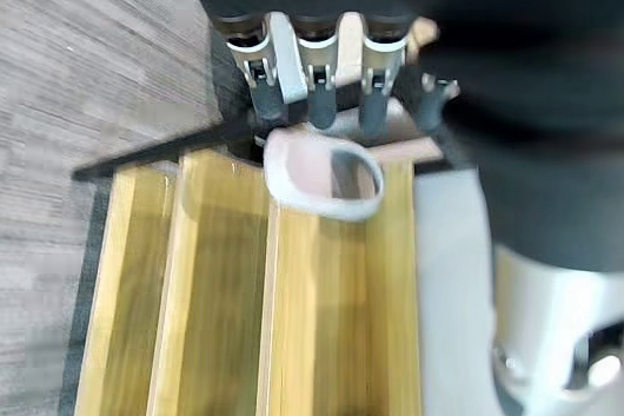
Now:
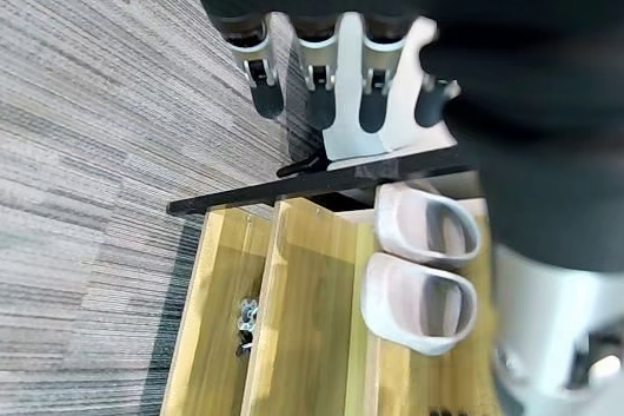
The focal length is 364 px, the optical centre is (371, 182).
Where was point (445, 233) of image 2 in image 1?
[360, 184]
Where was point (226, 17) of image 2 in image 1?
on the gripper
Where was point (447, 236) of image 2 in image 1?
[363, 186]
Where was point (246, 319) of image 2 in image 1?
hidden
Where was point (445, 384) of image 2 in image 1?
[372, 333]
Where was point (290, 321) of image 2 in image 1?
[206, 284]
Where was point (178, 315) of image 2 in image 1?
[92, 286]
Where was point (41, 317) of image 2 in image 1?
out of view
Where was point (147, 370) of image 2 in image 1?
[68, 344]
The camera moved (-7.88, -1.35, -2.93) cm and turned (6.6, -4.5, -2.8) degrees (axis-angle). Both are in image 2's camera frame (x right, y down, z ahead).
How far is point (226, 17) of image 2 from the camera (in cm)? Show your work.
Match in image 1: it moves with the camera, so can't triangulate
Depth ~ 9.2 cm
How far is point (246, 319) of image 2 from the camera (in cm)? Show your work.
Match in image 1: hidden, so can't triangulate
Depth ~ 67.0 cm
